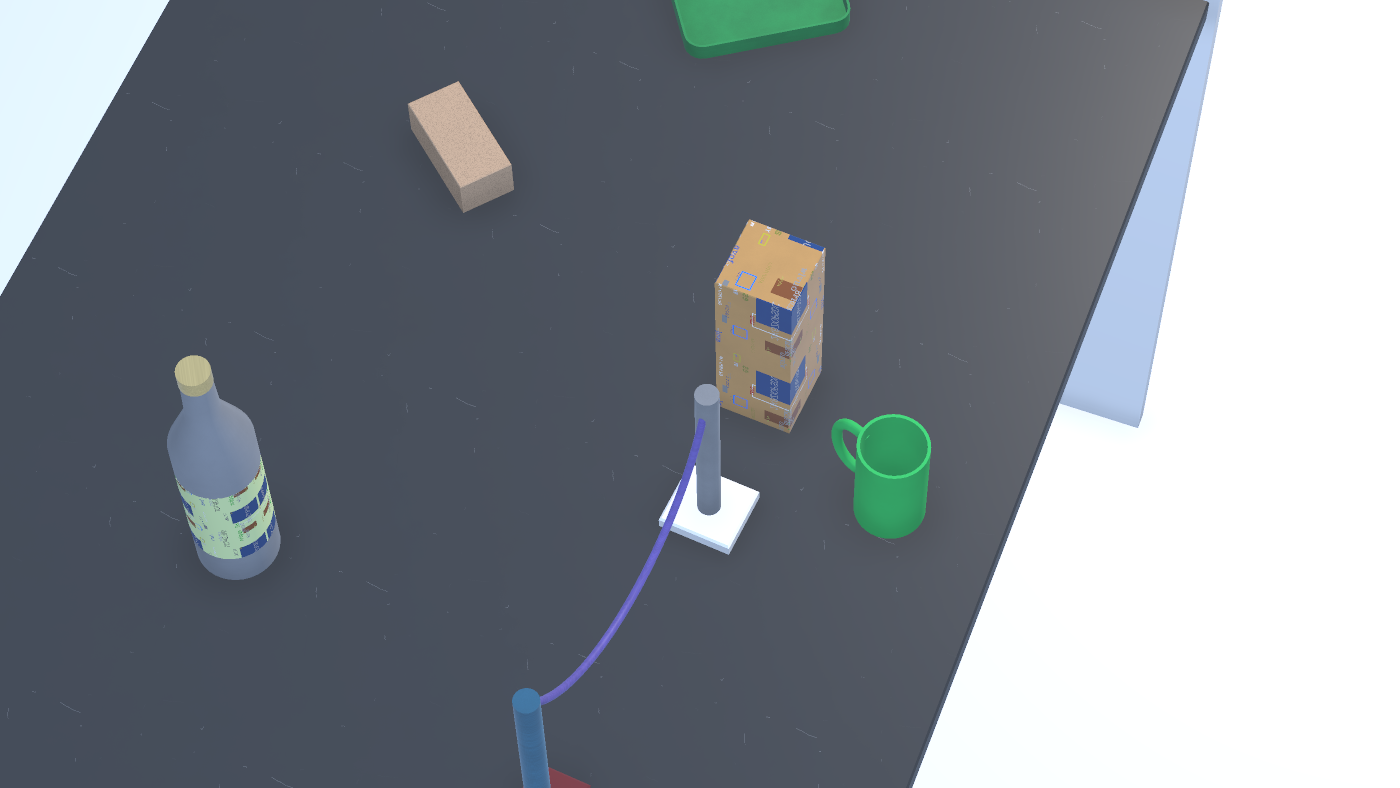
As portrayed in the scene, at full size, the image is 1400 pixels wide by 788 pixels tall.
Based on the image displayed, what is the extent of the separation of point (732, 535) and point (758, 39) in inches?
21.76

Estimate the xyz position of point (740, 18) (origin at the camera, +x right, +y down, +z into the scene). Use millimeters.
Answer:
(40, -371, 3431)

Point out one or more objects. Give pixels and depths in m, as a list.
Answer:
- box (769,325): 3.046 m
- bottle (221,478): 2.964 m

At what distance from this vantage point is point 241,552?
3079 millimetres

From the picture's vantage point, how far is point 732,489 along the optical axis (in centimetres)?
314.5

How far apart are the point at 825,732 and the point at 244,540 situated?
1.767ft

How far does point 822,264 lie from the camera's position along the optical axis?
3057mm

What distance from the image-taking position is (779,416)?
3.172 metres

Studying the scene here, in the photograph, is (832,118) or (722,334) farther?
(832,118)

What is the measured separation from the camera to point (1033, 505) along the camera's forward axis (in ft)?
13.453

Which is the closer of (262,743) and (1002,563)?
(262,743)

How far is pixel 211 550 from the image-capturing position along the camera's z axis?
3.079m

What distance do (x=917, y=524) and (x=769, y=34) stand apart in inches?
21.85

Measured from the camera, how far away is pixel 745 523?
3.141m

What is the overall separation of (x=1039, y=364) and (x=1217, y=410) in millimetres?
987

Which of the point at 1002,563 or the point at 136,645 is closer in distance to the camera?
the point at 136,645

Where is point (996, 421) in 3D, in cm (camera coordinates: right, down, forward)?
(27.3, 2.5, 319.5)

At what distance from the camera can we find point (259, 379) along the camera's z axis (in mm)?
3228
